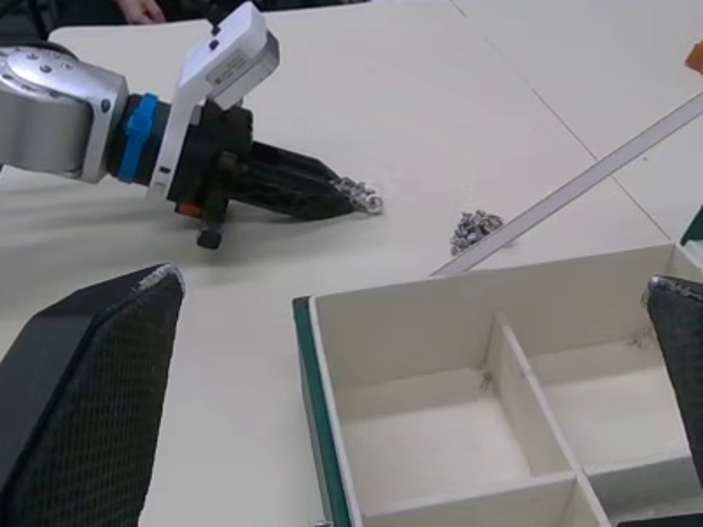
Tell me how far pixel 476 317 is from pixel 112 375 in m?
0.228

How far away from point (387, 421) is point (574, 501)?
0.085 metres

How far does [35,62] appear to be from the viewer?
34.7 cm

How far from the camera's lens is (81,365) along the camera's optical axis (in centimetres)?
6.9

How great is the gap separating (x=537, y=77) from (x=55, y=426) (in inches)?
21.27

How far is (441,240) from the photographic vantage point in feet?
1.266

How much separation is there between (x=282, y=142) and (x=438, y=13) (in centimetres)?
28.2

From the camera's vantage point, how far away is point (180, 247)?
387 millimetres

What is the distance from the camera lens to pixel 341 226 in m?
0.398

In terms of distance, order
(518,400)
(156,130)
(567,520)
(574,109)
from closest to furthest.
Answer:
(567,520)
(518,400)
(156,130)
(574,109)

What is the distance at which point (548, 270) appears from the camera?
0.282 m

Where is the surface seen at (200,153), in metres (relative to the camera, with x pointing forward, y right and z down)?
(0.359, -0.080, -0.057)

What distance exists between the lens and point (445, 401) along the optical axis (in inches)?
11.60

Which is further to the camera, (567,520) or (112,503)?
(567,520)

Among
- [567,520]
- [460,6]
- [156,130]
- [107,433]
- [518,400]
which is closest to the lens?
[107,433]

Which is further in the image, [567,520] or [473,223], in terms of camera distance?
[473,223]

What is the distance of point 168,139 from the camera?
35.3 cm

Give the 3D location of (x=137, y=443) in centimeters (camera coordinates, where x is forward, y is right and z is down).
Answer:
(8.3, -2.6, 2.2)

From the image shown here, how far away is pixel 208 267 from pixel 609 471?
22.8 cm

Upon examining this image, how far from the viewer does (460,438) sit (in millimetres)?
282

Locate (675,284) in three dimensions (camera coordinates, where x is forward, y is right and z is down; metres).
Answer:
(0.095, 0.045, 0.003)

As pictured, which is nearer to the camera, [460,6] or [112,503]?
[112,503]

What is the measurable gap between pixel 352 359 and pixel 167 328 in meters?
0.200
